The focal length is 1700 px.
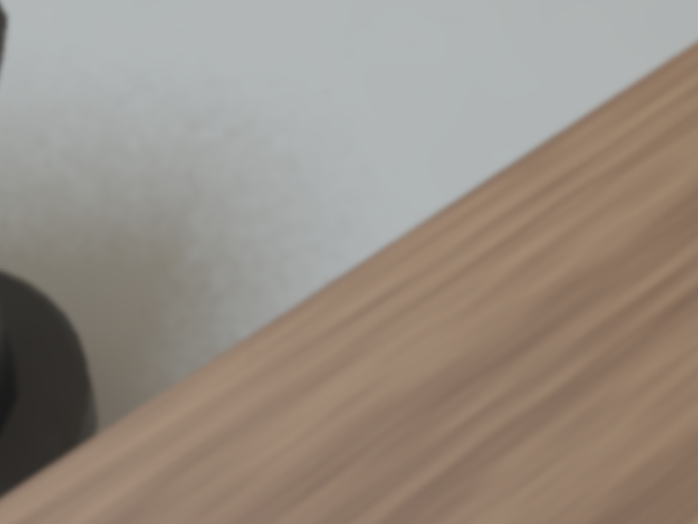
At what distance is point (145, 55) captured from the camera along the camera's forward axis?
0.79 meters

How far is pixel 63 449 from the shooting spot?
636 mm

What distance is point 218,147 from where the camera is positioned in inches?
29.82

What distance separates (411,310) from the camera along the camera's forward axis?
0.34 metres

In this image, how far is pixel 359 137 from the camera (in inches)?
29.97

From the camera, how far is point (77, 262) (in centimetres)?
72.3
